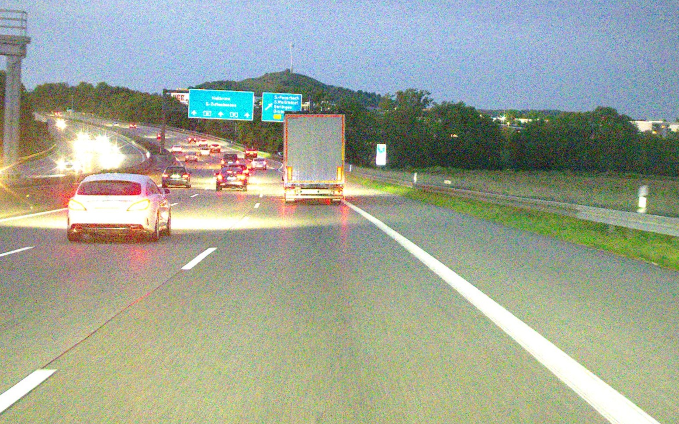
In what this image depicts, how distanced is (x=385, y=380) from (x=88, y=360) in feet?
8.18

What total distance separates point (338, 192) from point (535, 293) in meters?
43.4

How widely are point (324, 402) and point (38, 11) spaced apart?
50.3 metres

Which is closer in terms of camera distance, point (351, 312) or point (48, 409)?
point (48, 409)

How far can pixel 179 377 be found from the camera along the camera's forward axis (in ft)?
35.7

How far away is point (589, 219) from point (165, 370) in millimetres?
25241

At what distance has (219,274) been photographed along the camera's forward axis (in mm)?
21108

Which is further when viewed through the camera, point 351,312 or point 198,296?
point 198,296

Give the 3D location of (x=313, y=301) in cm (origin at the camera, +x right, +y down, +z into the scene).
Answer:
(-30, 102, 1703)

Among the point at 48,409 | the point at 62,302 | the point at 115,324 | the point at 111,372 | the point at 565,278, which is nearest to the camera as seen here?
the point at 48,409

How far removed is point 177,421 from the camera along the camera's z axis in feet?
29.7

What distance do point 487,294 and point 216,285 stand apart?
3.57m

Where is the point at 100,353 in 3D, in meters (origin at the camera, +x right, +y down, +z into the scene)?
(-1.93, 1.14, 12.15)

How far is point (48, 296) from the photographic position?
17.5 metres

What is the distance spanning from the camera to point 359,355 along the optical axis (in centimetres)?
1218

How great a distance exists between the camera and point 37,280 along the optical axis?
19953 millimetres

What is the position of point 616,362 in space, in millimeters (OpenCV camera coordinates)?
(2199, 1190, 11887)

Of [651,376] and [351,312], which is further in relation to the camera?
[351,312]

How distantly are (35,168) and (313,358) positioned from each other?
4784 cm

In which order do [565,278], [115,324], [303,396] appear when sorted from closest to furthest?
[303,396]
[115,324]
[565,278]

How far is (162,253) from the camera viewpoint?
25819 mm

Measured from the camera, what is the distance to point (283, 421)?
9.11m

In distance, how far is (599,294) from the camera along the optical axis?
1832 centimetres
